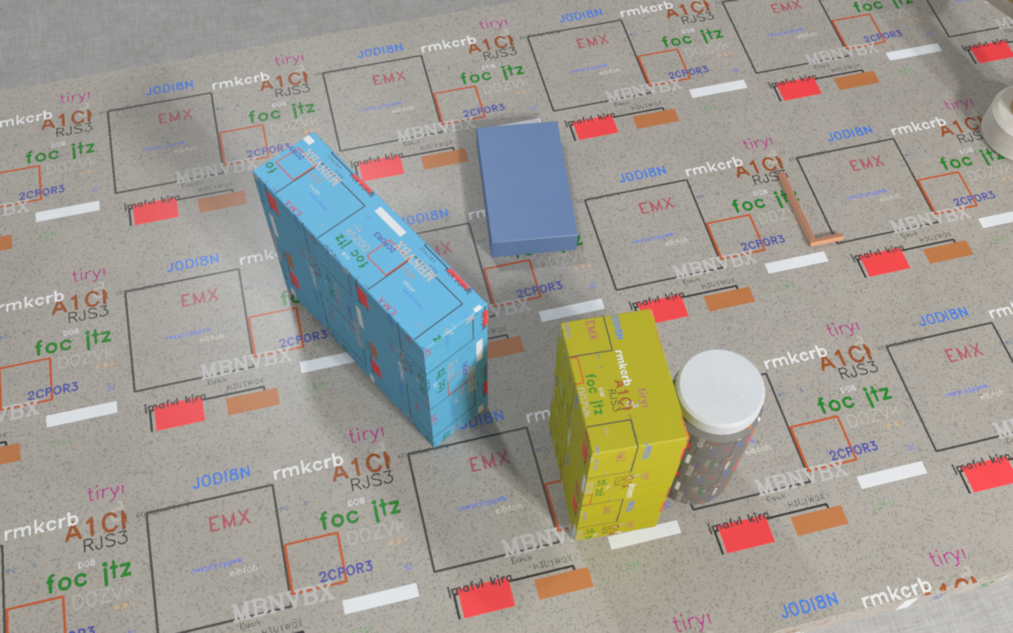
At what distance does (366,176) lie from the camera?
3.381 feet

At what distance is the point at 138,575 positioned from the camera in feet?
2.76

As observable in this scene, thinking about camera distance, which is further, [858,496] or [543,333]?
[543,333]

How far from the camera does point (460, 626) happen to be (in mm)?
826

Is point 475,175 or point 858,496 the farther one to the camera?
point 475,175

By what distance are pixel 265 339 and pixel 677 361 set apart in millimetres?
347

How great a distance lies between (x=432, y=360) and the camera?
774mm

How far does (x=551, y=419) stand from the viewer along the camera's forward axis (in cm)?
88.5

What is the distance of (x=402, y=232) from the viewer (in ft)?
2.63

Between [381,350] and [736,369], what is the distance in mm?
263

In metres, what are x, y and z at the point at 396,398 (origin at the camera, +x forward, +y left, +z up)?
(0.894, 0.087, -0.065)

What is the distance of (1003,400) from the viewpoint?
3.031ft

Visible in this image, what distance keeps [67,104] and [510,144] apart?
1.399 feet

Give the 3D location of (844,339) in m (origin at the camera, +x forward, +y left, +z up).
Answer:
(0.951, -0.287, -0.020)

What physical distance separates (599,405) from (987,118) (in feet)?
1.84

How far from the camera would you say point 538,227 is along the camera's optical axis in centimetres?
97.5
